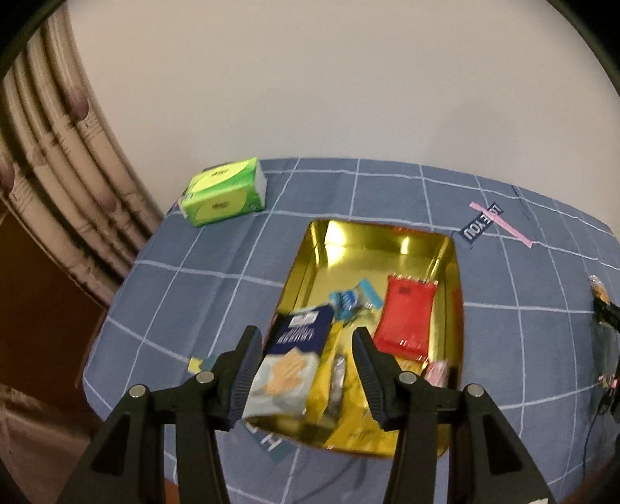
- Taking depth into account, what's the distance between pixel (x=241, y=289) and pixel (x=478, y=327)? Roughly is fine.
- around 0.29 meters
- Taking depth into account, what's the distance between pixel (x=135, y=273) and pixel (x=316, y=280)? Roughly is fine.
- around 0.33 meters
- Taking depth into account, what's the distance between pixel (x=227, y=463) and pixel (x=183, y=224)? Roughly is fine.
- around 0.40 meters
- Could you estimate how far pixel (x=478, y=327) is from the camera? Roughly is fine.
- around 0.22 meters
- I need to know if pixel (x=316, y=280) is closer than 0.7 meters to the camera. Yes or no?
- yes
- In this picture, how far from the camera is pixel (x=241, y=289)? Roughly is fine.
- around 0.29 meters
